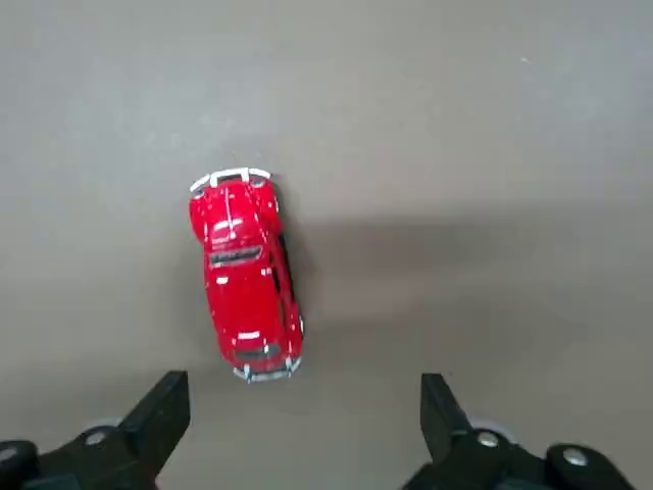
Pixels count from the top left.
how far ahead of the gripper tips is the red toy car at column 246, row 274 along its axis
About 1.7 inches
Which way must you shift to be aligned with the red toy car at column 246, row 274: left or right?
Left
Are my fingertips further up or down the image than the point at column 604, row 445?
Up
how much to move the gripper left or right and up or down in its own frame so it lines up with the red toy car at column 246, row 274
1.3 inches left, 1.3 inches up
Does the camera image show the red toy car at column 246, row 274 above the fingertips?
Yes
